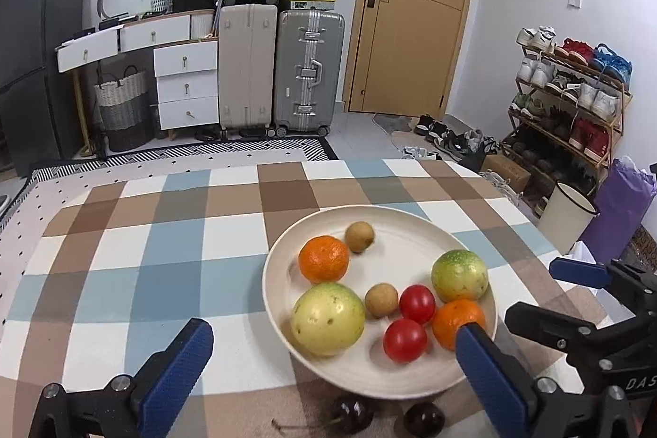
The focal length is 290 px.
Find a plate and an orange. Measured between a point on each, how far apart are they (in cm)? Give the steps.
Plate: at (408, 245), depth ≈ 33.8 cm
Orange: at (324, 257), depth ≈ 26.1 cm
Offset across the image ≈ 9.8 cm
Depth offset = 33.8 − 26.1 = 7.7 cm
Straight-line distance = √(offset across the image² + depth offset²) = √(9.8² + 7.7²) = 12.5 cm
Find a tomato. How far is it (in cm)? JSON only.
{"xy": [405, 338], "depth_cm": 21.0}
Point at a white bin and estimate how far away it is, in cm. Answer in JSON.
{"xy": [568, 213], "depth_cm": 106.9}
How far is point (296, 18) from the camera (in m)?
1.30
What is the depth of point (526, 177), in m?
1.51
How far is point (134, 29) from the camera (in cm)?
103.8
